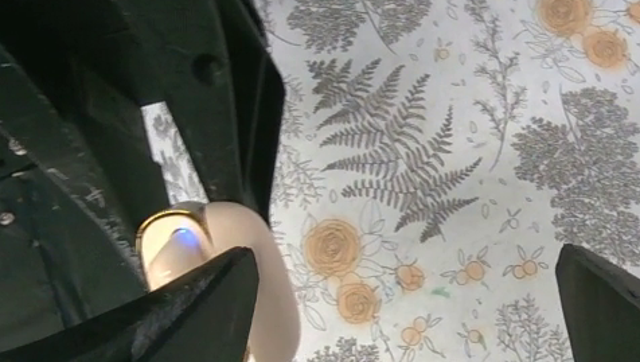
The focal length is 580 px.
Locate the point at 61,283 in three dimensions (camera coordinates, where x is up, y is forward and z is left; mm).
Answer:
(-72, 438, 179)

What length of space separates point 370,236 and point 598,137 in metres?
0.172

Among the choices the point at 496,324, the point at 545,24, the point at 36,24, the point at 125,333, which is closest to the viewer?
the point at 125,333

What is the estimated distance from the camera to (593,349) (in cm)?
11.4

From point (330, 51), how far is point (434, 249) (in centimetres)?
16.4

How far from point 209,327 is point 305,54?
1.114 ft

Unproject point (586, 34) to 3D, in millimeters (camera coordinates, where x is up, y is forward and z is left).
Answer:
(106, 394, -191)

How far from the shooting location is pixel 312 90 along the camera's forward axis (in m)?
0.429

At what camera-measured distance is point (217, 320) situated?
4.90 inches

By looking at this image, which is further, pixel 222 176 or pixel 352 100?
pixel 352 100

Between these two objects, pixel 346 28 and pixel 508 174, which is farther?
pixel 346 28

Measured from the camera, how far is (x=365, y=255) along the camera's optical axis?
39.9cm

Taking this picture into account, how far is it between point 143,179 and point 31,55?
2.13 inches

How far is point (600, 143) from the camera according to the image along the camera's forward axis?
0.378 meters

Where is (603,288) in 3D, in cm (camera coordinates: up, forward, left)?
(-2.1, 10.8, -5.6)

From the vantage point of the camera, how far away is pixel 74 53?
0.596 ft

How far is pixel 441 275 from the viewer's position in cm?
38.5

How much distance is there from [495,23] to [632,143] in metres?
0.130

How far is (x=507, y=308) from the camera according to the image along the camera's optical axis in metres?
0.371

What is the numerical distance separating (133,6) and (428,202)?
0.285 m

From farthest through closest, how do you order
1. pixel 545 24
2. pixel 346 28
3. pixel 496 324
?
pixel 346 28 → pixel 545 24 → pixel 496 324

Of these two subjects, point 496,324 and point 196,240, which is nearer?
point 196,240

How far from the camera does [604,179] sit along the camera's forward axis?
37.3cm
